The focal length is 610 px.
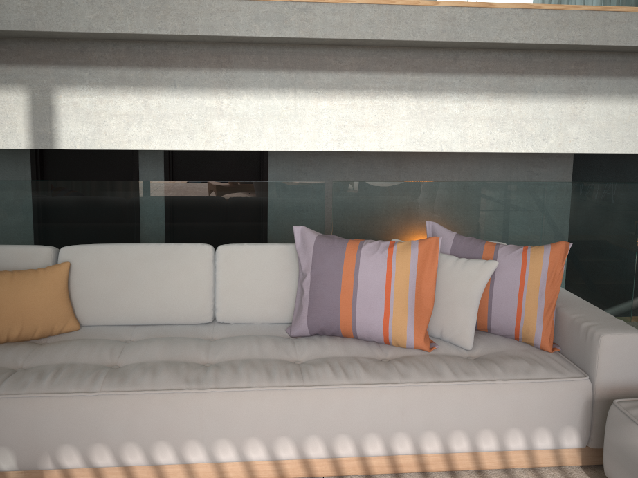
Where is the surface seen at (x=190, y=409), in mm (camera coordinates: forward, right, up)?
(2274, -469, -622)

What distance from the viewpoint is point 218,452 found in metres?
2.32

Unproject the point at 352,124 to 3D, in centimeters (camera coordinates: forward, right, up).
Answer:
(334, 18, 63)

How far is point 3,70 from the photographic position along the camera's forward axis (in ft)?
10.1

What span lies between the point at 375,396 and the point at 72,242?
2.34m

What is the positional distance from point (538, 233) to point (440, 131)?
3.99ft

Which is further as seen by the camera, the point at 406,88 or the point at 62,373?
the point at 406,88

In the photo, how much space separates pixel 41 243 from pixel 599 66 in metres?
3.47

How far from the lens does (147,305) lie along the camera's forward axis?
2.90 m

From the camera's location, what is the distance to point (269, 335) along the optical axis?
2.85m

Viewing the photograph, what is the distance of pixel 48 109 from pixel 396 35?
6.06 feet

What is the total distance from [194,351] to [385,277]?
2.87 feet

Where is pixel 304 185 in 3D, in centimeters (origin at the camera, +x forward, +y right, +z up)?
(389, -9, 34)

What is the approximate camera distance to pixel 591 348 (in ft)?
8.10

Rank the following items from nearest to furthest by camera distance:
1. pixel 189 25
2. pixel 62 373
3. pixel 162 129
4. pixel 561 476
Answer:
pixel 62 373 < pixel 561 476 < pixel 189 25 < pixel 162 129

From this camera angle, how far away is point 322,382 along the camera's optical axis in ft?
7.72

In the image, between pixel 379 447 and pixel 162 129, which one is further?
pixel 162 129

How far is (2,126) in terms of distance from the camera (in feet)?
10.3

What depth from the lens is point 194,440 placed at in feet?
7.53

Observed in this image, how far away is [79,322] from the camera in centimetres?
289

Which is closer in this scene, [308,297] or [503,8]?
[308,297]

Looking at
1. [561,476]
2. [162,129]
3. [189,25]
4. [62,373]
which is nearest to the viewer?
[62,373]

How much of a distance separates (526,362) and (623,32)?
1814 mm
